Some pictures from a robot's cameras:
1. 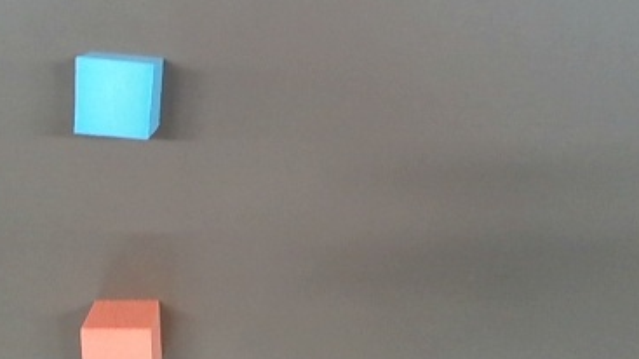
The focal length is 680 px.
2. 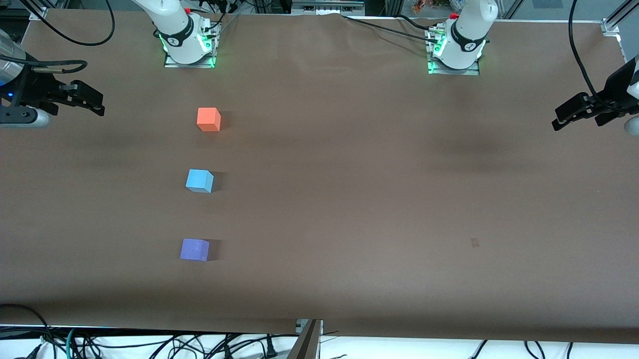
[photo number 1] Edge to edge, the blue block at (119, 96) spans 67 millimeters.
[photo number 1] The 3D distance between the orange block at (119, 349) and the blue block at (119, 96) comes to 218 millimeters.
